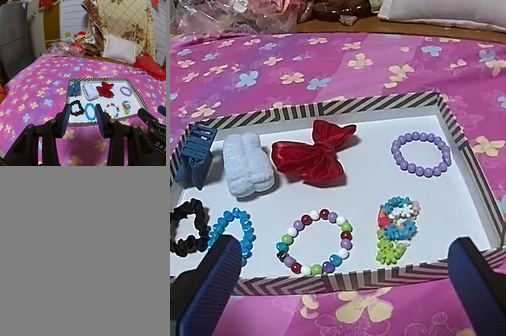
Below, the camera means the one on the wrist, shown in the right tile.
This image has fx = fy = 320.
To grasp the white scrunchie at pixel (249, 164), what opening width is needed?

4.6 cm

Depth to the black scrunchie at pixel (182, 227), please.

30.5 cm

